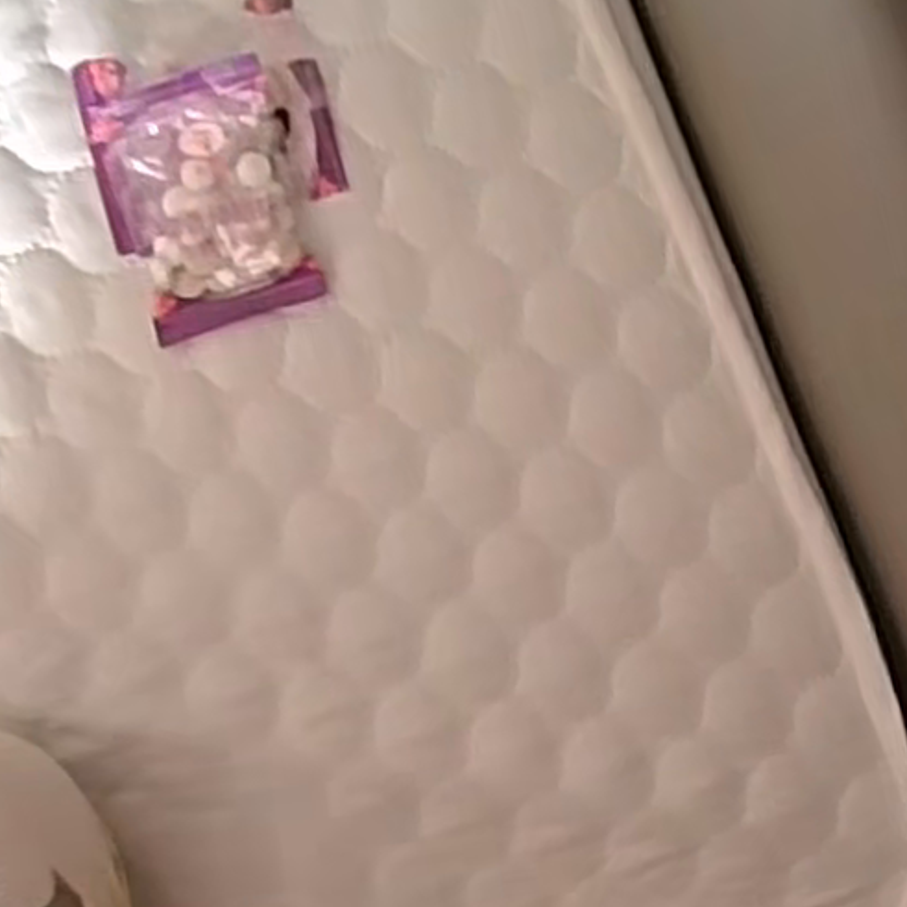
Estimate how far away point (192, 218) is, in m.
0.510
